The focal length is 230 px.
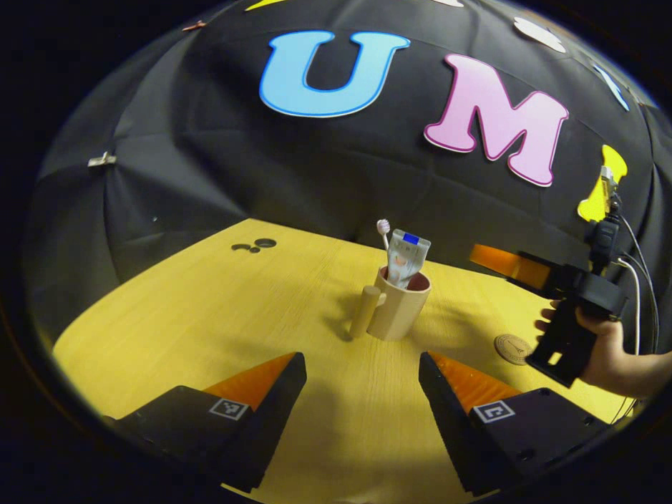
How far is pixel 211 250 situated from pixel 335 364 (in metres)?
0.376

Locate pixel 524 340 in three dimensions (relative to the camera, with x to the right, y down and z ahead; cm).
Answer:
(35.1, 19.4, 29.4)

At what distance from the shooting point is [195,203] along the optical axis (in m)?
0.584

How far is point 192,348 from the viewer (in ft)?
0.714

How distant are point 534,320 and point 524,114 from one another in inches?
21.44

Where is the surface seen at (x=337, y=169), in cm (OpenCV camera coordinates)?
(-0.1, -21.7, 50.1)

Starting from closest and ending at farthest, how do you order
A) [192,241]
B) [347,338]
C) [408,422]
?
[408,422]
[347,338]
[192,241]

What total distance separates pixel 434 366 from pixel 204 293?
13.57 inches

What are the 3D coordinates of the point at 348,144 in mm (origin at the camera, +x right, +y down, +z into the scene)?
(22, -270, 455)

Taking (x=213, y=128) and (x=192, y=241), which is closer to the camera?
(x=213, y=128)

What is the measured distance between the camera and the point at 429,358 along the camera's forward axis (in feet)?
0.400

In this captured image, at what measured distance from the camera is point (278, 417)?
0.265 ft

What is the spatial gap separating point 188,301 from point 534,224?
30.26 inches

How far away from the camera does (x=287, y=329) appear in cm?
28.9

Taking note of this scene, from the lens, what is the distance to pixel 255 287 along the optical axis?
36.7cm

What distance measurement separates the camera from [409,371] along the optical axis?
24.2 cm

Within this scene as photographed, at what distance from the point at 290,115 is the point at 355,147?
18.0cm

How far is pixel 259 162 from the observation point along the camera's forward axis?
20.97 inches

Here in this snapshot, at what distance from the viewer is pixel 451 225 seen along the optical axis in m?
0.504

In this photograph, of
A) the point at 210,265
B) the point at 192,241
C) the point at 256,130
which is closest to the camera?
the point at 210,265

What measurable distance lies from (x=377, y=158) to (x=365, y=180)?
0.219 feet

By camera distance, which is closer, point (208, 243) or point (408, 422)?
point (408, 422)

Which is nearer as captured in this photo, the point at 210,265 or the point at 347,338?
the point at 347,338
